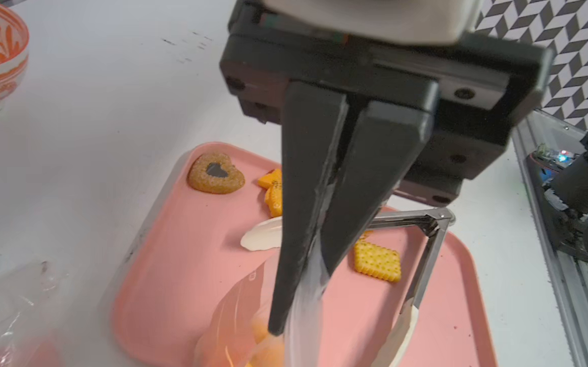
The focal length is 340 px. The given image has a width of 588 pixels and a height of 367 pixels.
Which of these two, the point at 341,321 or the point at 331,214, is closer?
the point at 331,214

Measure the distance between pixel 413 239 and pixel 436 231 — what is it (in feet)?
0.073

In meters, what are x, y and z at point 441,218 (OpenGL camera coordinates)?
(0.144, -0.037, -0.365)

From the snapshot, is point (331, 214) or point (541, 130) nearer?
point (331, 214)

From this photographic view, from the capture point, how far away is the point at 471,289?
34.5 cm

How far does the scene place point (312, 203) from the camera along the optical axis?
0.114m

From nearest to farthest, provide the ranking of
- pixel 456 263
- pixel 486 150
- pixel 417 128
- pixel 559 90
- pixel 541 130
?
pixel 417 128 → pixel 486 150 → pixel 456 263 → pixel 541 130 → pixel 559 90

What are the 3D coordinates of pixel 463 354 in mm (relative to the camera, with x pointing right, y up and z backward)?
(144, -139, -296)

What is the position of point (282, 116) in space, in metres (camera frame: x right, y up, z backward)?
(-0.004, 0.019, -0.116)

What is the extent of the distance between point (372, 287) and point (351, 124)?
0.218 meters

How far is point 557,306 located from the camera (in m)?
0.391

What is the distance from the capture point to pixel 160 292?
0.760 feet

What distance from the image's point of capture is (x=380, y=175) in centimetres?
11.5

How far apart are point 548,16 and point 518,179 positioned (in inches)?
12.66

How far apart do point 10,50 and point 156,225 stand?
205mm

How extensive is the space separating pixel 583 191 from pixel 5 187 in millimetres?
645

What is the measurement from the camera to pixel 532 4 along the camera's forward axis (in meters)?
0.698

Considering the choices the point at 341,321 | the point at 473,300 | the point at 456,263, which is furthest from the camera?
the point at 456,263

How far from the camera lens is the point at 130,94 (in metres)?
0.370

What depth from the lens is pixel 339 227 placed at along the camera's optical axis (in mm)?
119

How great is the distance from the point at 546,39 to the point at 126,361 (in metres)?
0.825

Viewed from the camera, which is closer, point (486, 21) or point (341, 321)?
point (341, 321)

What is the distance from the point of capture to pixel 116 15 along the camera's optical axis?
468 mm
